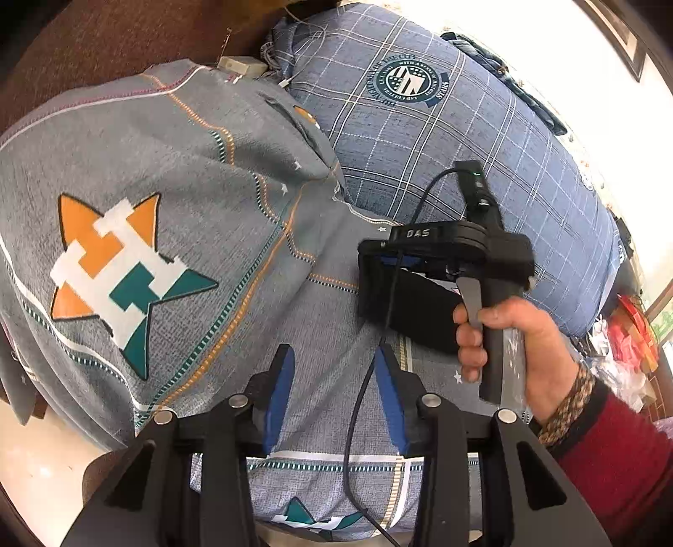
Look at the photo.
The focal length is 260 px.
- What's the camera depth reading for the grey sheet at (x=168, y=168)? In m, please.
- 0.12 meters
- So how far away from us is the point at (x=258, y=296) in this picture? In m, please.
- 0.18 meters
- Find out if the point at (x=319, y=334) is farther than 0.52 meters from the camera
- nope
